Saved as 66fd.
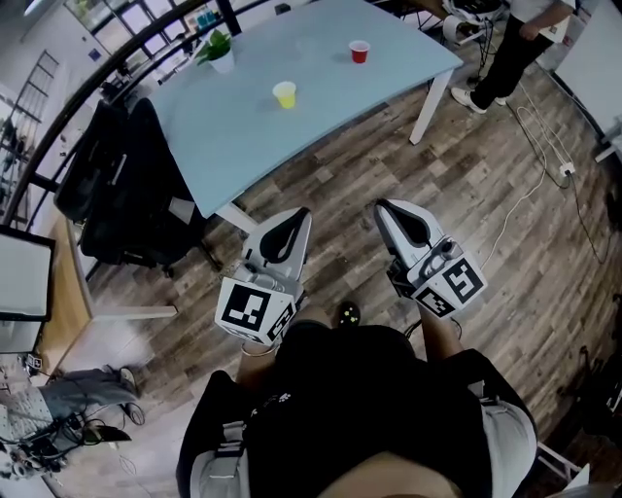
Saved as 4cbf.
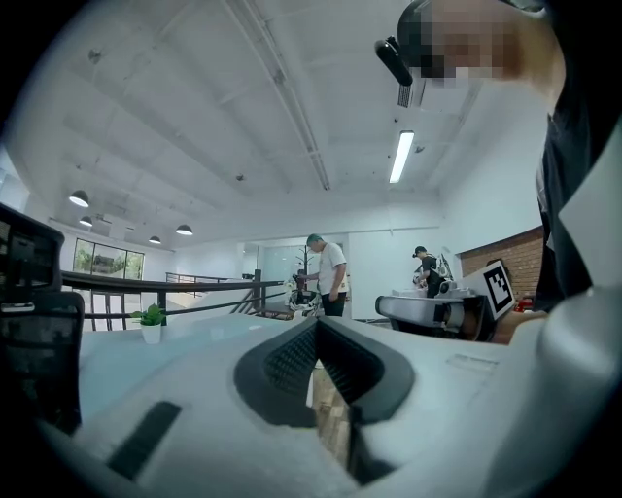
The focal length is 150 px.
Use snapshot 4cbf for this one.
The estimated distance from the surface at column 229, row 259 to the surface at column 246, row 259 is 3.7 feet.
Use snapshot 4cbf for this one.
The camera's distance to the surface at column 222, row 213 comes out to 15.4 feet.
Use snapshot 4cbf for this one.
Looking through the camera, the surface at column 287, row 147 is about 8.7 feet away.
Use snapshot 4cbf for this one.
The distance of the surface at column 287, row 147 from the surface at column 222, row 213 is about 11.5 feet.
